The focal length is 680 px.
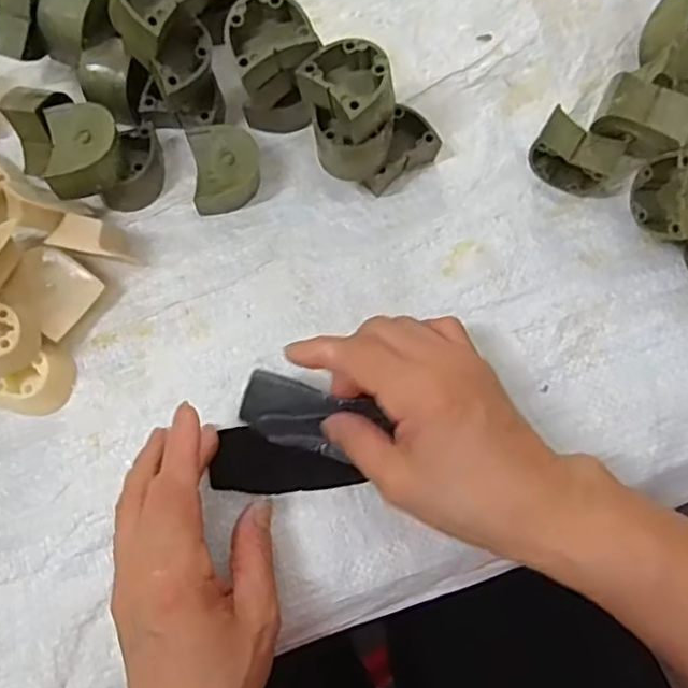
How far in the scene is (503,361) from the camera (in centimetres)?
38.9

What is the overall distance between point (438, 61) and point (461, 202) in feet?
0.315

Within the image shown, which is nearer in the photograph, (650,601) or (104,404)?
(650,601)

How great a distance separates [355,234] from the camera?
1.334 feet

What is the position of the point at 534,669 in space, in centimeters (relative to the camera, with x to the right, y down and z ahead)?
(13.5, 23.4, 50.0)

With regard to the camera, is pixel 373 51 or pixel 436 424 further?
pixel 373 51

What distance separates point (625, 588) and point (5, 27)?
417mm

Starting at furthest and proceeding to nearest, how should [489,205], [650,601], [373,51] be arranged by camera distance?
[489,205]
[373,51]
[650,601]

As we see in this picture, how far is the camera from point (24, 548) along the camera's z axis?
1.171 feet

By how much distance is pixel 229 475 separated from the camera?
0.370 meters

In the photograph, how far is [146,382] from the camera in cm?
38.5

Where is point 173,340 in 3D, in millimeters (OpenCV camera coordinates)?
(-100, -2, 390)

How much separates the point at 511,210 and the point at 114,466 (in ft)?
0.892

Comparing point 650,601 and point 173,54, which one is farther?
point 173,54

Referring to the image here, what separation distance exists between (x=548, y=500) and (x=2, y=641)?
11.04 inches

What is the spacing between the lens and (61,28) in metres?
0.372

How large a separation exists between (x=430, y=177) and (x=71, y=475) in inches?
10.63

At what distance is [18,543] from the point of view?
358 mm

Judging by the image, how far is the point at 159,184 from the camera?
0.409m

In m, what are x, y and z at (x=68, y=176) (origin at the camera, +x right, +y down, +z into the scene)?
(-0.150, -0.090, 0.361)

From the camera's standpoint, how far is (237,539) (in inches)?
13.21

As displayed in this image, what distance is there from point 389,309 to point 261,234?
0.291 feet

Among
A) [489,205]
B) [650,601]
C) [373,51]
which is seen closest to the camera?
[650,601]
